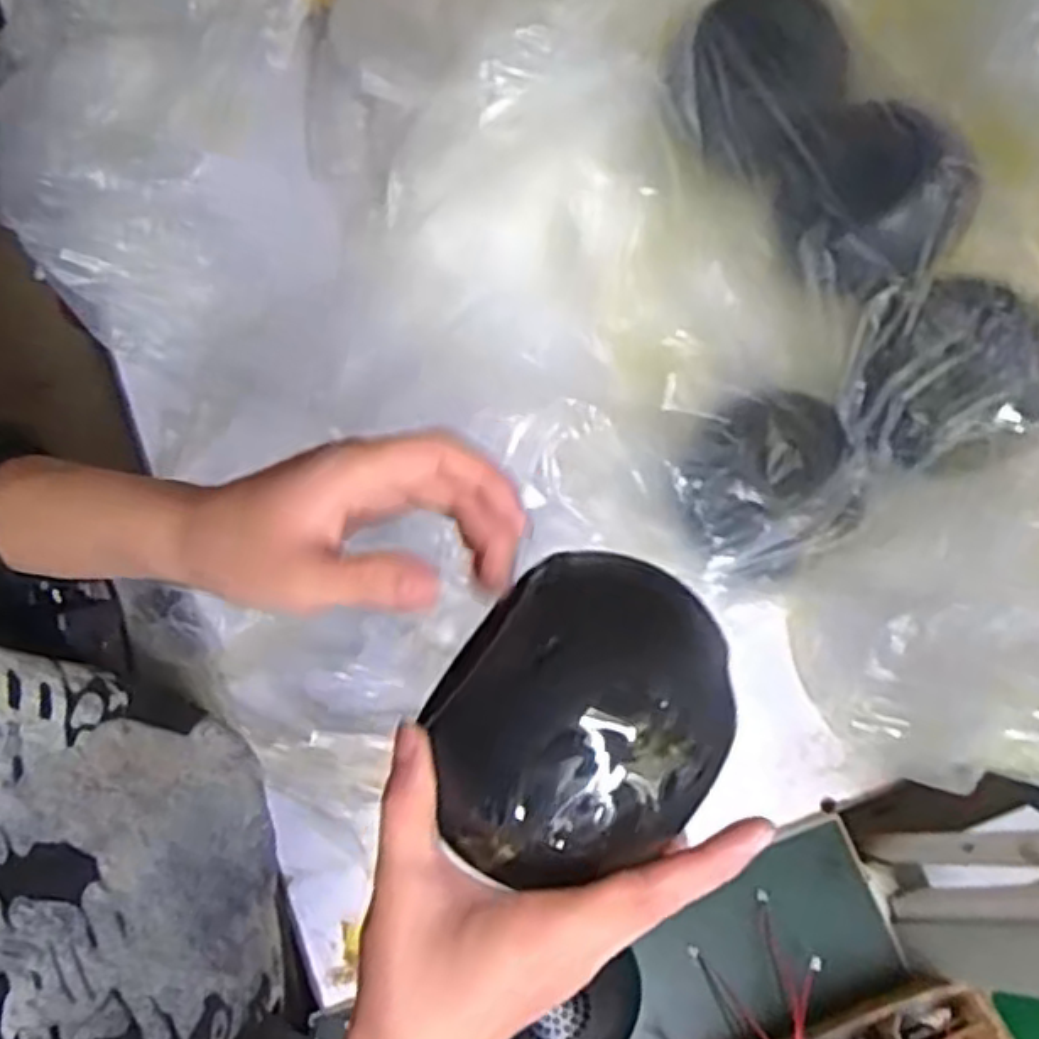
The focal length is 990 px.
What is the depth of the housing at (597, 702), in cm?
33.8
